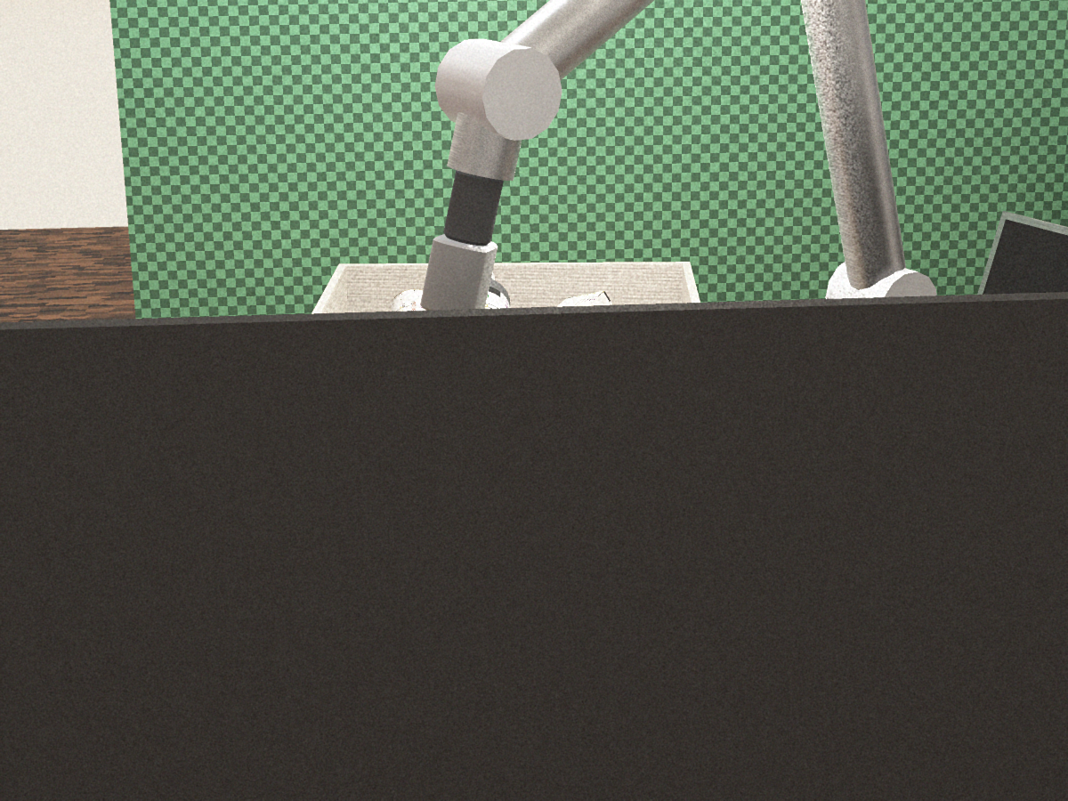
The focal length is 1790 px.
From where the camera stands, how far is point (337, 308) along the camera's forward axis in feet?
6.446

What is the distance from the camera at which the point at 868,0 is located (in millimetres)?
2272

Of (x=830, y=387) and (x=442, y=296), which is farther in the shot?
(x=442, y=296)

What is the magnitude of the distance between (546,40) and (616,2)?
0.237ft

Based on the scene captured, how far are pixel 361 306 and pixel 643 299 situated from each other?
32.2 centimetres

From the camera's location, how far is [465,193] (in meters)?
1.466

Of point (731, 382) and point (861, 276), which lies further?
point (861, 276)

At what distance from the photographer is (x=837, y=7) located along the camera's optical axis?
63.42 inches

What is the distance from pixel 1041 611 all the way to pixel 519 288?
0.821 meters

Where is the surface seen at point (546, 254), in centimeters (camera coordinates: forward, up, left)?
(234.4, 19.1, -1.7)

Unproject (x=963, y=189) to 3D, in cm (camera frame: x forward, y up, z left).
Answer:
(235.5, 27.8, -56.6)

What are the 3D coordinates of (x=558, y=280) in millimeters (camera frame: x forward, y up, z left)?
(2033, 136, -28)

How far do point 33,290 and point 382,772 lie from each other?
14.167 feet

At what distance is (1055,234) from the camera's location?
203.7 cm

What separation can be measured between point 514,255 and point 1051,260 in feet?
2.252

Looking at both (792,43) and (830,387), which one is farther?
(792,43)

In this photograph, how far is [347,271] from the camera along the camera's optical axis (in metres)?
2.036

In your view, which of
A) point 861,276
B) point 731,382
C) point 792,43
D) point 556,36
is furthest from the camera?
point 792,43

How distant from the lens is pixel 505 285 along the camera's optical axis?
203.6 cm

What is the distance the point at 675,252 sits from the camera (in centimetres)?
235.5

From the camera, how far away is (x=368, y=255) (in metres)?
2.328

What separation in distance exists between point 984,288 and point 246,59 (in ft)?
3.120

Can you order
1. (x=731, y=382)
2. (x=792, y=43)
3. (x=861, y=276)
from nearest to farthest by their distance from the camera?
(x=731, y=382) < (x=861, y=276) < (x=792, y=43)
